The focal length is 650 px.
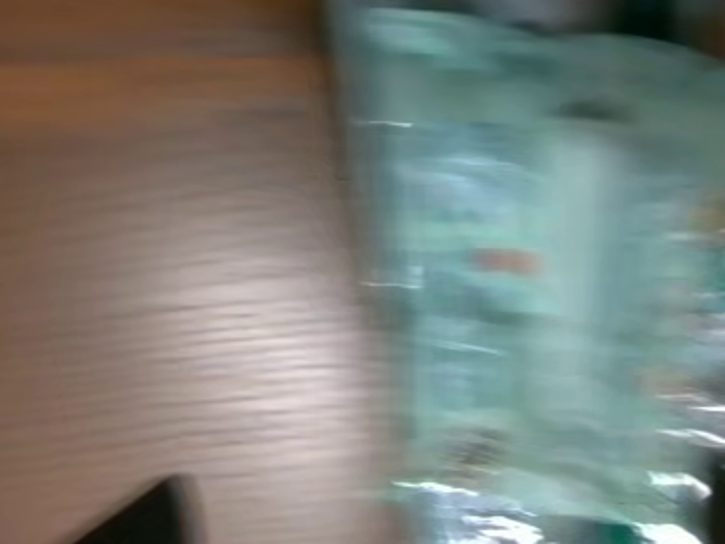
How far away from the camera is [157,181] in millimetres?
163

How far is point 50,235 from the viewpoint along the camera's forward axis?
17.0 centimetres

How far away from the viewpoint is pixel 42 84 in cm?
15.5

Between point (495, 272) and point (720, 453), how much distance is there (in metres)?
0.081

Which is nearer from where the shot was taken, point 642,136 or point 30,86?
point 642,136

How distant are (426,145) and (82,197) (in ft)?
0.286

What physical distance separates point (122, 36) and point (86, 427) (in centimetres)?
11.2

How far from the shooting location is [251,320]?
17.7 cm

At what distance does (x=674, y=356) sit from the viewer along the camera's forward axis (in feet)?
0.484

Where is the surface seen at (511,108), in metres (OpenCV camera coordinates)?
(0.031, -0.033, 0.130)

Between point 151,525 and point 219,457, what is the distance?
0.119m

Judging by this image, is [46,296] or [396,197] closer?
[396,197]

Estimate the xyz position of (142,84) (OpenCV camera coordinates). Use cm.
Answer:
(-5.0, -4.3, 15.3)

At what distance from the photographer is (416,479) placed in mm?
193

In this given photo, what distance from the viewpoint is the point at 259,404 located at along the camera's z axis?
0.188 meters

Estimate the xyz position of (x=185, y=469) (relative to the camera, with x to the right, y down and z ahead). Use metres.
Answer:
(-0.053, 0.060, 0.200)

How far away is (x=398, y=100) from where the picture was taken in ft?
0.447

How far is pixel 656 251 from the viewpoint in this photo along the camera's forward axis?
0.447ft

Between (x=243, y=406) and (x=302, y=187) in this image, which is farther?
(x=243, y=406)

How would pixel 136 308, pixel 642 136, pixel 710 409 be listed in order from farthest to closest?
pixel 136 308
pixel 710 409
pixel 642 136

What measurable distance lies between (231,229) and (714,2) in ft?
0.396

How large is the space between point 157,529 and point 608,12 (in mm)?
125

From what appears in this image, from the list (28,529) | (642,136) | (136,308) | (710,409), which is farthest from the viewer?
(28,529)
